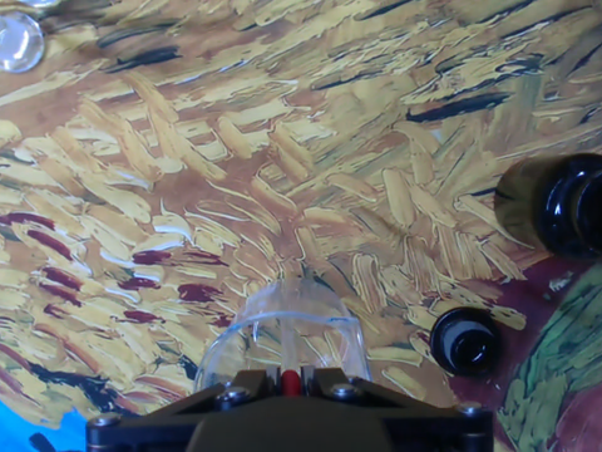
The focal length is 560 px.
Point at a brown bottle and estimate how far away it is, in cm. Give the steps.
Location: (581, 206)
Edges: (581, 153), (581, 258)
Size in pixels = 258 − 153 = 105 px
Actual size ≈ 5.2 cm
Distance = focal length × actual size / size in pixels = 560 × 5.2 / 105 = 27.7 cm
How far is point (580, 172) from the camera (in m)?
0.271
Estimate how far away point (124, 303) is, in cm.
37.7
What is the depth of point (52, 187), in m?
0.372
